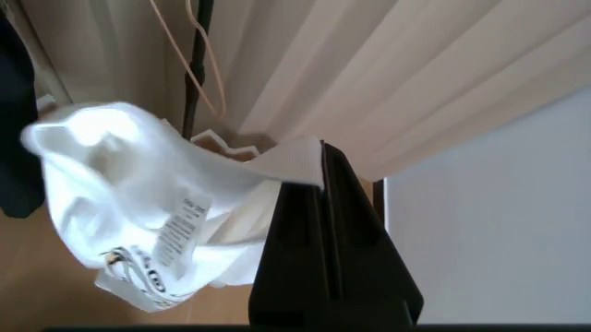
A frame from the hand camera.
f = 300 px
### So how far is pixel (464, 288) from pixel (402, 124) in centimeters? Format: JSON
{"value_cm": 60.1}

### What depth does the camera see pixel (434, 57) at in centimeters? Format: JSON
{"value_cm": 75.4}

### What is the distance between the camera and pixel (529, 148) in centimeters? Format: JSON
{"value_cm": 90.3}

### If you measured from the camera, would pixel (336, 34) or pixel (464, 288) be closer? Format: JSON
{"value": "pixel (336, 34)"}

